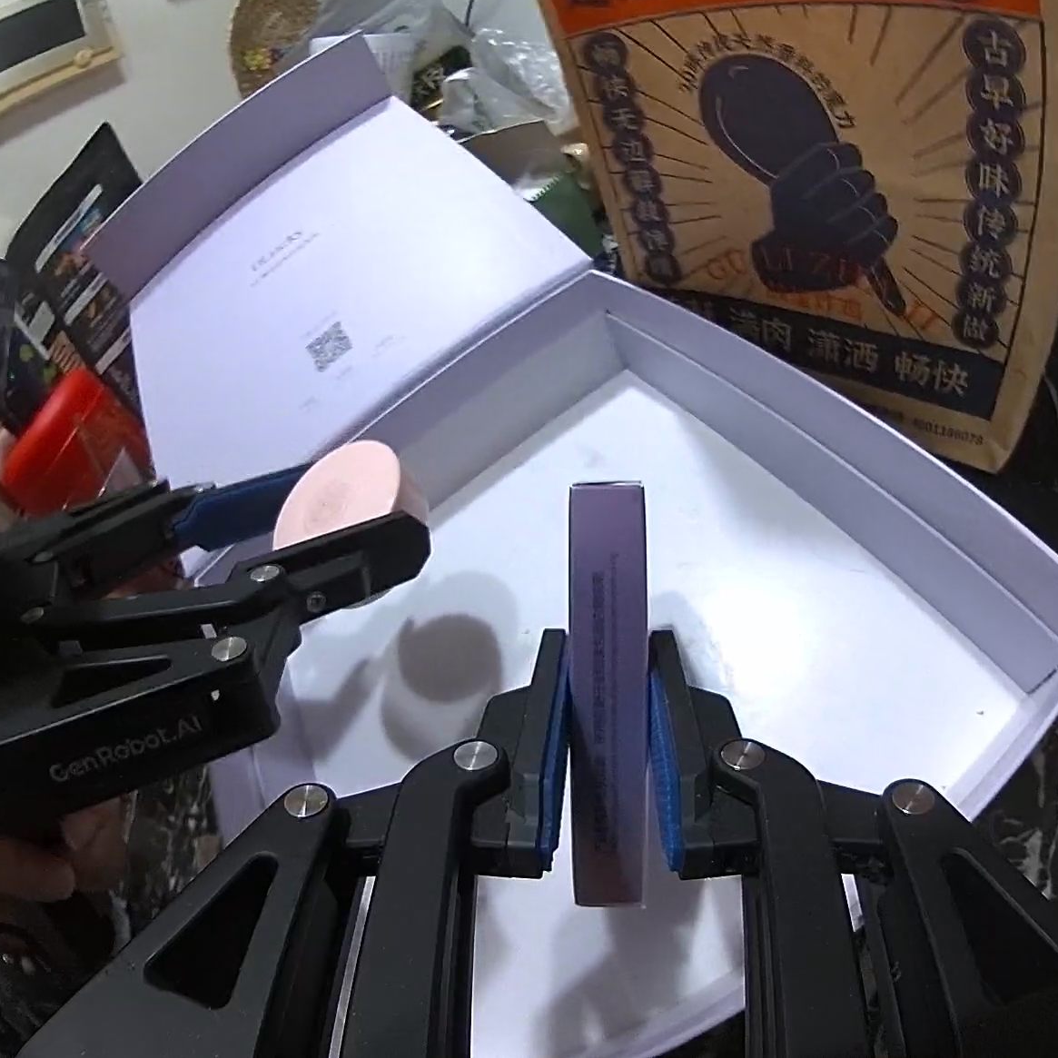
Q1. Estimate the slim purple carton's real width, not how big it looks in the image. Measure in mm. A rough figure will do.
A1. 14 millimetres

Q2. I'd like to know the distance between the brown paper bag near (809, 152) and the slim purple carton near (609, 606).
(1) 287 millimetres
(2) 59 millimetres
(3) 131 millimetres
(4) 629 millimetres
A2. 3

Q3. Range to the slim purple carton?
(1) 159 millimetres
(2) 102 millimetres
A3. 2

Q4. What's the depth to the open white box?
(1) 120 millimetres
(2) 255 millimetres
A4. 1

